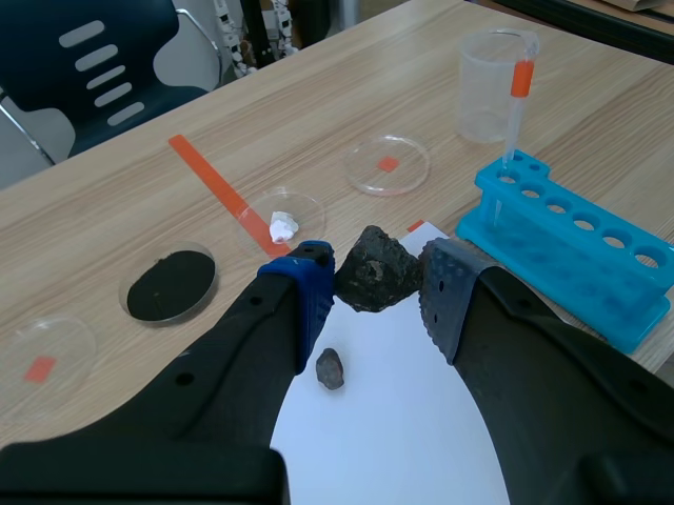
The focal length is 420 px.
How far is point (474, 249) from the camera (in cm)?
36.4
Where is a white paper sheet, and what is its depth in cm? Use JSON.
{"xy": [396, 437], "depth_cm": 27.4}
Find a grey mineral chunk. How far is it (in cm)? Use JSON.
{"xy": [380, 274], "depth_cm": 12.8}
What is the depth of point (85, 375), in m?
0.328
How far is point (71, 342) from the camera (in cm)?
34.8
